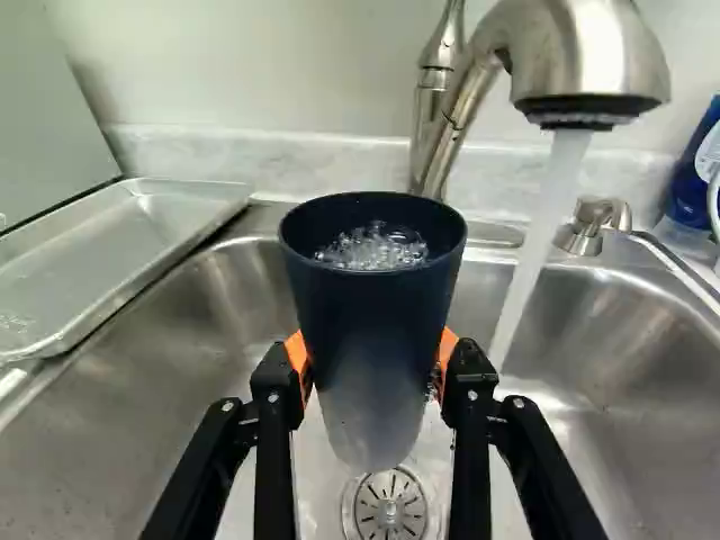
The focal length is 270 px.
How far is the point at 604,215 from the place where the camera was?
285 mm

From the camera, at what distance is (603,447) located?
0.955 ft

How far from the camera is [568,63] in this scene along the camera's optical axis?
88mm

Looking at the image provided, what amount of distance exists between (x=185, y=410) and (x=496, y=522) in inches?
13.71

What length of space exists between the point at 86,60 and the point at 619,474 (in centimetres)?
87.8

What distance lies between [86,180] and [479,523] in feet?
1.88

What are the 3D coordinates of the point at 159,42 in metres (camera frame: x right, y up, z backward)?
(-0.293, 0.333, -0.363)

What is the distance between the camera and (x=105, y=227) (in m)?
0.38

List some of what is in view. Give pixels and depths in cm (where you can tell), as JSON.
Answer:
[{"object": "tray", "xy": [123, 253], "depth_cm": 37.1}, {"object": "faucet", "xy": [585, 50], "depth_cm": 8.6}, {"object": "small metal dispenser", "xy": [585, 224], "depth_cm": 31.0}, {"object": "cup", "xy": [370, 315]}, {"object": "sink", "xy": [629, 371], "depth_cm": 28.8}, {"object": "drain", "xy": [388, 507], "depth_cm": 28.8}]

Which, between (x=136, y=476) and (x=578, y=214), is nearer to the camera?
(x=136, y=476)

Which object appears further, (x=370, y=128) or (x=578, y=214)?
(x=370, y=128)

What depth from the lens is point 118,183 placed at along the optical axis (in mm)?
411

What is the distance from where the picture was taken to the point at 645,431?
0.840 ft

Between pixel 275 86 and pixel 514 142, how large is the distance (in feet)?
1.12

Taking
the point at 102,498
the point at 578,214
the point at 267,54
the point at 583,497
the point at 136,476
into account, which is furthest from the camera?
the point at 267,54

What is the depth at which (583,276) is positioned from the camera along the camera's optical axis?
305 millimetres

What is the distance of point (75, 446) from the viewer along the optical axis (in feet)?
0.65

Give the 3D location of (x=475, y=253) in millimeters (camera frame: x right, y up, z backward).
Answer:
(127, 33, -324)
